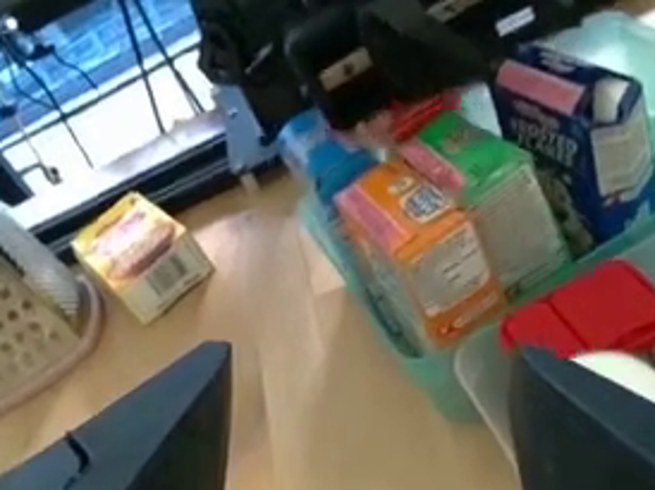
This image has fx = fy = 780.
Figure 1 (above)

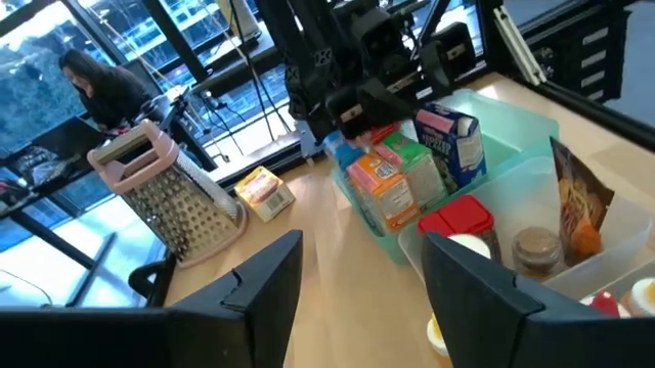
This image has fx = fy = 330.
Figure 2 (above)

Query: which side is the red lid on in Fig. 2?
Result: right
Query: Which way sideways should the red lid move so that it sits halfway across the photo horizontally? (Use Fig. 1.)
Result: left
